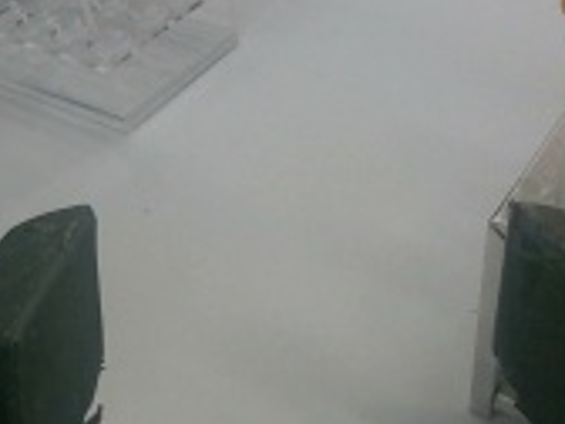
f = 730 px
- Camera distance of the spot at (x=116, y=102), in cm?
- 32.9cm
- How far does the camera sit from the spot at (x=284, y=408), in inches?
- 8.2in
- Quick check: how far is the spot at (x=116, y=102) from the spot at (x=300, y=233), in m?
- 0.120m
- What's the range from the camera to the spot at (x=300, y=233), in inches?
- 10.3in
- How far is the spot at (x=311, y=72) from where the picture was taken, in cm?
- 33.7cm
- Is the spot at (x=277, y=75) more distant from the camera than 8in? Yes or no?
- yes
